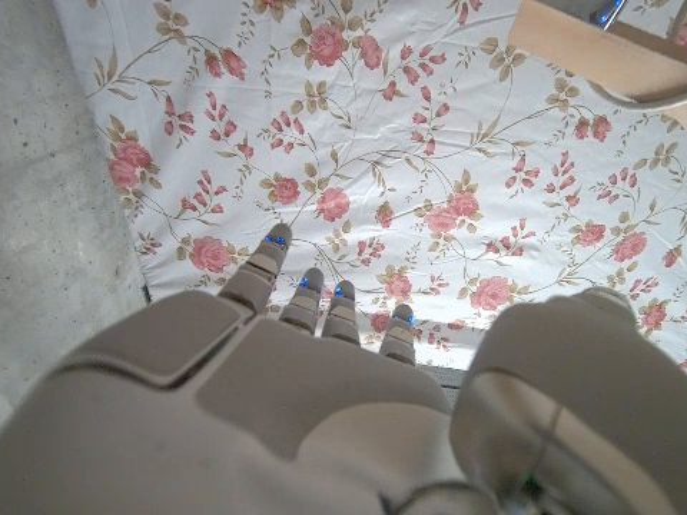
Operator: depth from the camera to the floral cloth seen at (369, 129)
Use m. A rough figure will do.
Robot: Close to 0.53 meters.
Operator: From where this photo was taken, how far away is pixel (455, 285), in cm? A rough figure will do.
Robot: About 66 centimeters.
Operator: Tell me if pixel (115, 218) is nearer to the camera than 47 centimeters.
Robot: no
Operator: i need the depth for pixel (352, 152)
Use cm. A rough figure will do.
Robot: Looks like 55 centimeters.
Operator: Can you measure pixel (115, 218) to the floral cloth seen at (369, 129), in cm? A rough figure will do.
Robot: Roughly 67 centimeters in a straight line.
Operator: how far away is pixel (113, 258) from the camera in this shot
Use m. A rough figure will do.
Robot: It's roughly 0.83 meters from the lens.
